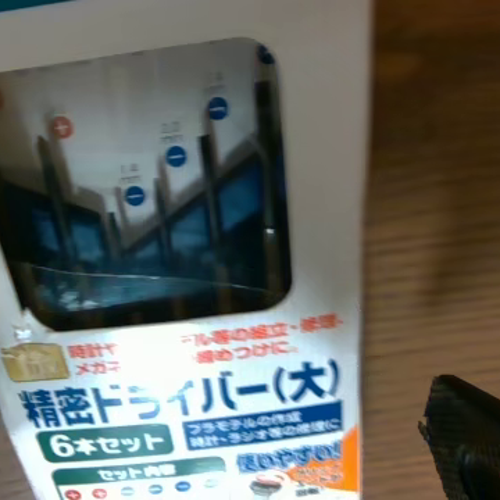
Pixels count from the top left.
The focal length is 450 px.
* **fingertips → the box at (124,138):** 58 mm.
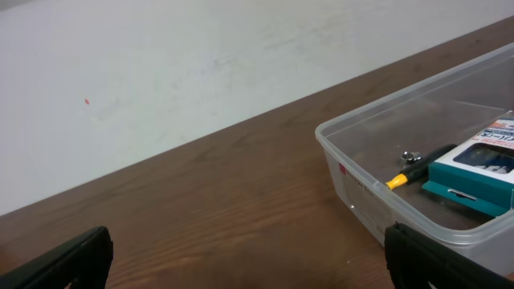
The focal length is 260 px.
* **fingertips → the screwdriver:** 284 mm.
